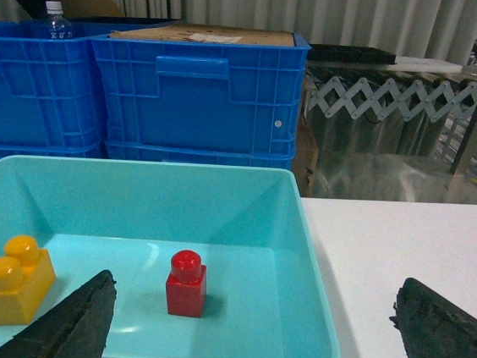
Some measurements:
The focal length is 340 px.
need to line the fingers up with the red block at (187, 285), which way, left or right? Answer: left
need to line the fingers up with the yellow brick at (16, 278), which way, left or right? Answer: left
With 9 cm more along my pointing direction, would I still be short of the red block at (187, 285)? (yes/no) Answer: yes
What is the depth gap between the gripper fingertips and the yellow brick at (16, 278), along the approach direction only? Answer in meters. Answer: 0.130 m
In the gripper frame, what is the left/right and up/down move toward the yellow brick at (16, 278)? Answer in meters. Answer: left by 0.182 m, down by 0.117 m
